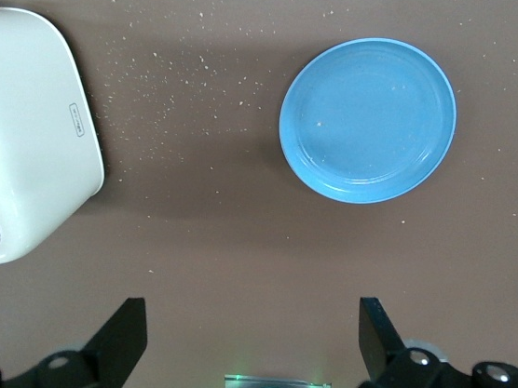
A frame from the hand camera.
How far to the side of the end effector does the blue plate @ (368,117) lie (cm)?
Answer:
Right by 11.7 centimetres.
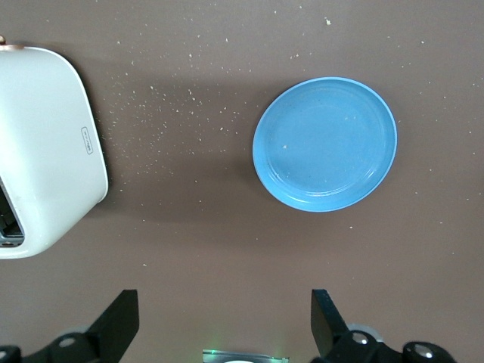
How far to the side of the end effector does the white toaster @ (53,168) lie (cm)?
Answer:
Left by 20.9 centimetres.
